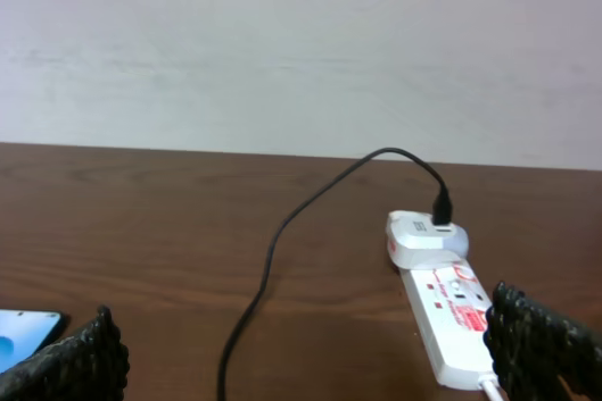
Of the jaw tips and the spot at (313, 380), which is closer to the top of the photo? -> The jaw tips
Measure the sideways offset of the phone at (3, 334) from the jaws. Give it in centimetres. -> 22.7 centimetres to the left
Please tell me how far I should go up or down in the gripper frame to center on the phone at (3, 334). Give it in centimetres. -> 14.2 centimetres down
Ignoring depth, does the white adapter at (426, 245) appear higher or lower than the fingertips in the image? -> Higher
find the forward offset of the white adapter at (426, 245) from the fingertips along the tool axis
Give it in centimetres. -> About 21.1 centimetres
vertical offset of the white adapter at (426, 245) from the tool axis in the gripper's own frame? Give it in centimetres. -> 10.0 centimetres down
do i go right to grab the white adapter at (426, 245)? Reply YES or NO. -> YES
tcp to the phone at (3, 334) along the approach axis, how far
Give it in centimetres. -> About 14.5 centimetres
